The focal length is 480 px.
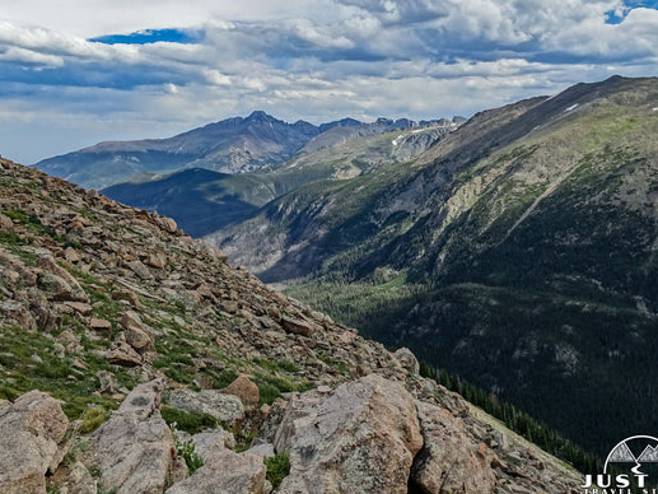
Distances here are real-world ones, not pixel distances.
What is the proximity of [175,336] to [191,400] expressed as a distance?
9696 millimetres

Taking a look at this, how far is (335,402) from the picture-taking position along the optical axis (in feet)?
73.2

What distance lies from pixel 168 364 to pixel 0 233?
70.0 feet

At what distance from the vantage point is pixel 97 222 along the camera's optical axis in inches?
2141

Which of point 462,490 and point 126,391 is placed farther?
point 126,391

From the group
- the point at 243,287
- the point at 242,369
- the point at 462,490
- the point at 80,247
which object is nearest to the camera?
the point at 462,490

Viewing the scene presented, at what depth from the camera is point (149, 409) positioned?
2241 centimetres

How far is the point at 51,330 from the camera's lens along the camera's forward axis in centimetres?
3034

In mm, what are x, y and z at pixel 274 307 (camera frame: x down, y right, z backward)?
(6657, -6009, -53568)

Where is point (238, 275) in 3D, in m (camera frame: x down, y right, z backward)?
(3.54, -11.16, -60.25)

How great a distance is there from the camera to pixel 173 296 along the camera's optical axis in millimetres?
45330

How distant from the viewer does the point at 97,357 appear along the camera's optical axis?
29.6m

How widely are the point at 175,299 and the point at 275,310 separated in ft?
38.6

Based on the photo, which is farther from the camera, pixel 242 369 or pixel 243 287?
pixel 243 287

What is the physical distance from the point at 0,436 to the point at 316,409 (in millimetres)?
12187

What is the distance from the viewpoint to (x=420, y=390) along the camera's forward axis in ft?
164

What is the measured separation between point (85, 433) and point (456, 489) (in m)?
15.1

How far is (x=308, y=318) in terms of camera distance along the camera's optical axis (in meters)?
56.2

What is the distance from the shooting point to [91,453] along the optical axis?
1840 cm

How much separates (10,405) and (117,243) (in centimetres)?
3275

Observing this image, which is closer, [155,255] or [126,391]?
[126,391]

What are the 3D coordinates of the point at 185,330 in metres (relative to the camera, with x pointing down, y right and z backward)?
(6.53, -11.25, -38.37)

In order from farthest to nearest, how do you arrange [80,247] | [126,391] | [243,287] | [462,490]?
1. [243,287]
2. [80,247]
3. [126,391]
4. [462,490]
